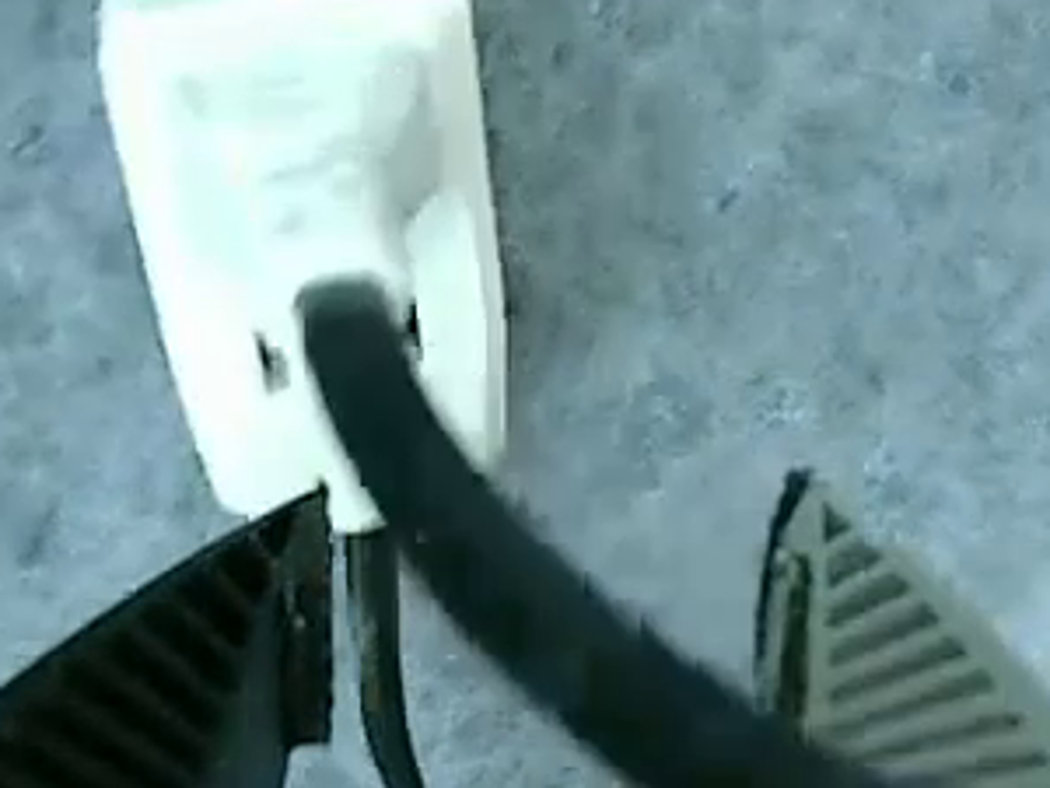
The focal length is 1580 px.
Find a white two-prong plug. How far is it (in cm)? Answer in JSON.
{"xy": [288, 64], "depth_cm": 12.4}
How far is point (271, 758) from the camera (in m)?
0.119
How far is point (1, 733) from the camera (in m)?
0.101
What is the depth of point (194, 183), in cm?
12.6
